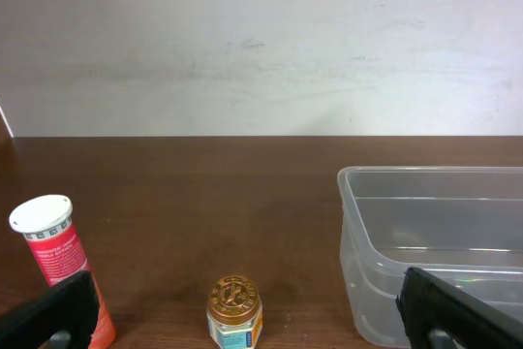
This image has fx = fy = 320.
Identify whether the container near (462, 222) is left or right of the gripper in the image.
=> That's right.
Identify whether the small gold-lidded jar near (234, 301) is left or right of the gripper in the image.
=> That's left.
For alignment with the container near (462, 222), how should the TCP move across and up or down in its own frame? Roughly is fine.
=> Go 21 centimetres to the right and 11 centimetres down.
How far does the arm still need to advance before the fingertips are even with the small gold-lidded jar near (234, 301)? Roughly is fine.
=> Something like 10 centimetres.
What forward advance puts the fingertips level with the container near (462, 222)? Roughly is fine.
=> The container near (462, 222) is 19 centimetres ahead.
